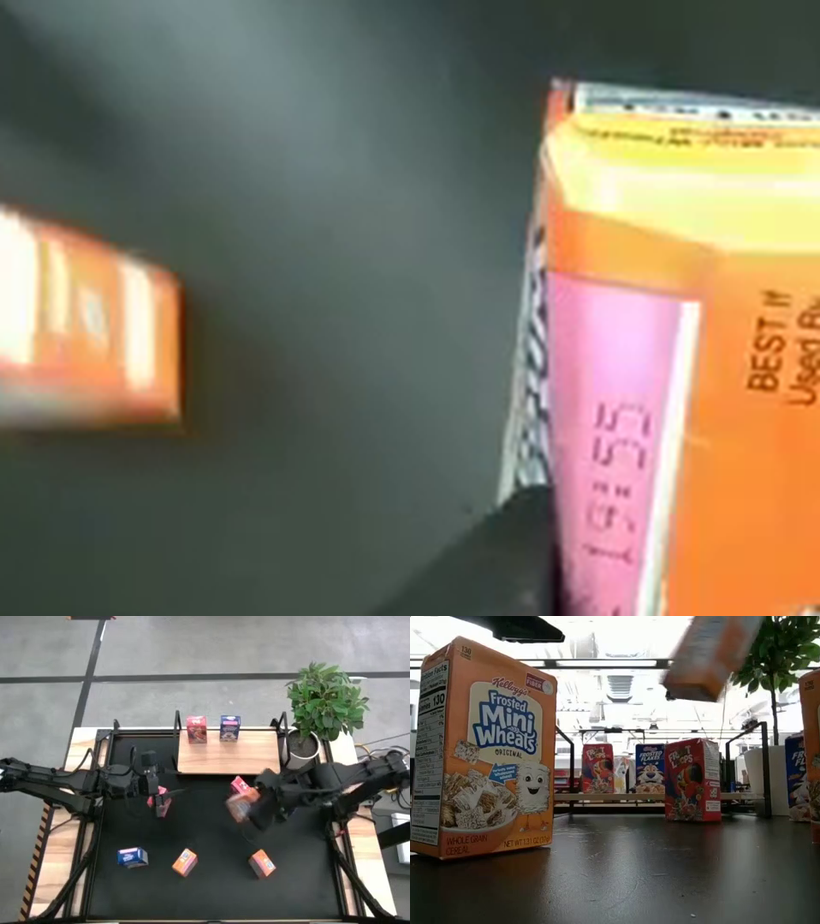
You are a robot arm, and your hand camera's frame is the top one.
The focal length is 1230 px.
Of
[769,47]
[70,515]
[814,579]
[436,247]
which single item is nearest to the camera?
[814,579]

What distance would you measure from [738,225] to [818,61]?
1.057 feet

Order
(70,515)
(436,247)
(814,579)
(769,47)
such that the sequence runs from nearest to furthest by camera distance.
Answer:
(814,579)
(769,47)
(436,247)
(70,515)

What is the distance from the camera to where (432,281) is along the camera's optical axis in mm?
402

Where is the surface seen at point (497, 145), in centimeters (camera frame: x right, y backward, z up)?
(3.0, -40.4, 5.3)

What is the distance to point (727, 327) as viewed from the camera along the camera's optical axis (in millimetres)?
76

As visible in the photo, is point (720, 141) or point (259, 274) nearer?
point (720, 141)

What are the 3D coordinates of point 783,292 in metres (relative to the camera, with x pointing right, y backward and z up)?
(0.024, -0.075, 0.001)

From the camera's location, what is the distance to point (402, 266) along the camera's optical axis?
1.337 feet

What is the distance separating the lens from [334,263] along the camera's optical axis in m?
0.417

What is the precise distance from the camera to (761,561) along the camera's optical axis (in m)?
0.079

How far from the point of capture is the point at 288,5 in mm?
444

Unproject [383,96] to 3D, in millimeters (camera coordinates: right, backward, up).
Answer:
(-7, -423, 71)

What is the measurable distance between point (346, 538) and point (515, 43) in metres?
0.169

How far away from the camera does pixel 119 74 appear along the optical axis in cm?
46.3

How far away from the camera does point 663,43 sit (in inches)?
15.39

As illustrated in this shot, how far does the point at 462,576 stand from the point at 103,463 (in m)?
0.363

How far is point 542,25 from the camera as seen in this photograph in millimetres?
408

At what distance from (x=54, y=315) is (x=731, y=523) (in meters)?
0.312

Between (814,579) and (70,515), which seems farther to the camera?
(70,515)

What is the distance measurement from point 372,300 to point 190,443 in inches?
3.00

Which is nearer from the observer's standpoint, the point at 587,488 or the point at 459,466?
the point at 587,488
